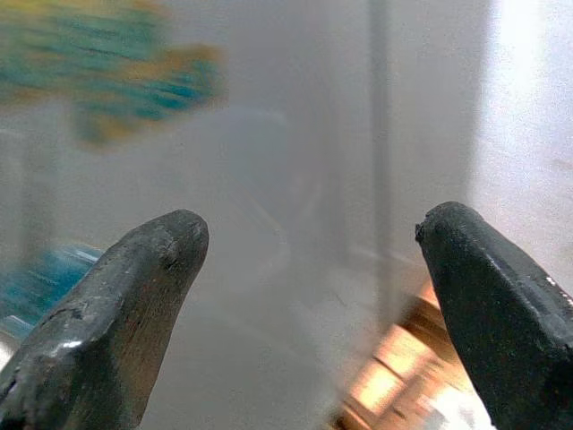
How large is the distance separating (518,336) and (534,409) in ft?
0.039

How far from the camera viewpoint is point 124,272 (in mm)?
67

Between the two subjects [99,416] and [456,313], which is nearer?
[99,416]

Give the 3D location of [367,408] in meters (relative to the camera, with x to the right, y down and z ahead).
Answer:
(0.137, 0.336, 0.609)

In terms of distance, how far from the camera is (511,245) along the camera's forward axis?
74mm

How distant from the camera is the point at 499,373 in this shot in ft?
0.227

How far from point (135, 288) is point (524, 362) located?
70 mm

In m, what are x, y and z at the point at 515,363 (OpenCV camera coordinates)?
(0.041, 0.028, 0.065)

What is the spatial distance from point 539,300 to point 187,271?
0.239ft

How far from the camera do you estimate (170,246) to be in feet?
0.245

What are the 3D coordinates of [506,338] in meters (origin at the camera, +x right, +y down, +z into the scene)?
(0.041, 0.024, 0.067)

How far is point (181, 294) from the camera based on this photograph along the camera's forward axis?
8.9cm

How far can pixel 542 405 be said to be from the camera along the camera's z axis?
0.198 feet

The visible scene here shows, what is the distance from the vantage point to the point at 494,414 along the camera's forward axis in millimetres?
69

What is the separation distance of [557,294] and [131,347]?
75 mm

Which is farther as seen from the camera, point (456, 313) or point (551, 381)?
point (456, 313)

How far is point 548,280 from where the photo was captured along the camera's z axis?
64 millimetres

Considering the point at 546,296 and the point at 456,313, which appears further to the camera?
the point at 456,313

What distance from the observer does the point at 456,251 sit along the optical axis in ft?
0.272

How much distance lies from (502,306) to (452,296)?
1.9 centimetres
